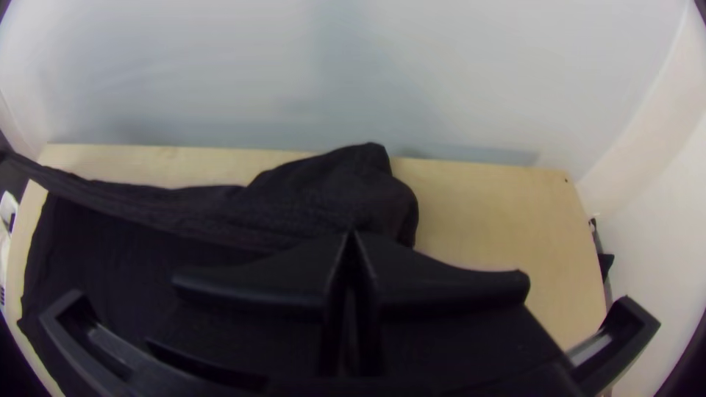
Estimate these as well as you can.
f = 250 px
State how much farther from the camera pixel column 512, row 242 is than pixel column 304, row 309.
Answer: 203 millimetres.
Guess how far pixel column 282, row 106 is from the lens.
Answer: About 317 millimetres from the camera.
Need the farther of pixel column 435, row 209 and pixel column 287, row 127 from the camera.
Answer: My answer is pixel column 287, row 127.
I want to know how far pixel column 513, row 240 is from the camera.
Answer: 241 millimetres from the camera.
please estimate depth for pixel column 201, row 244
Answer: About 204 millimetres.
Next, the distance between pixel column 435, row 209 and pixel column 282, row 106.
Answer: roughly 229 millimetres
